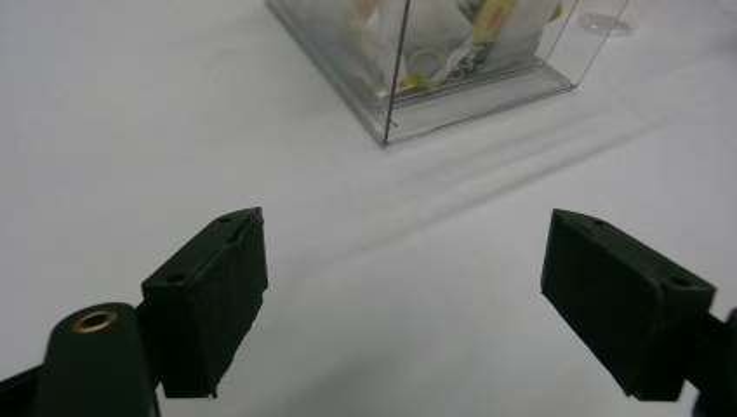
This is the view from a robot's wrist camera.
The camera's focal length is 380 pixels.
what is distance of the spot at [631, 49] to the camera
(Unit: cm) 31.0 cm from the camera.
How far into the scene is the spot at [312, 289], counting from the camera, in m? Roughly 0.151 m from the viewpoint.
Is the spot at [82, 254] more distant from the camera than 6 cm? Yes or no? Yes.
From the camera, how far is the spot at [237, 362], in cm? Estimated at 13.1 cm.
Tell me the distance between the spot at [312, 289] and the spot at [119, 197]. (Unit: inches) 3.9 in
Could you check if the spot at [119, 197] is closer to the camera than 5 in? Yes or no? No.
